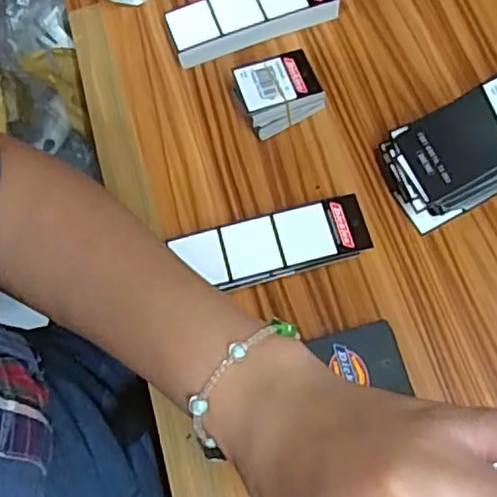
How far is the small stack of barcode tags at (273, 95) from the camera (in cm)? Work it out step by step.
Opposite edges: (241, 109), (314, 72)
True span ≈ 5.5 cm
Span in pixels = sqrt((314 - 241)^2 + (109 - 72)^2) = 82 px
Focal length ≈ 640 px
Distance from the camera = focal length * true span / span in pixels = 640 * 5.5 / 82 = 42.9 cm
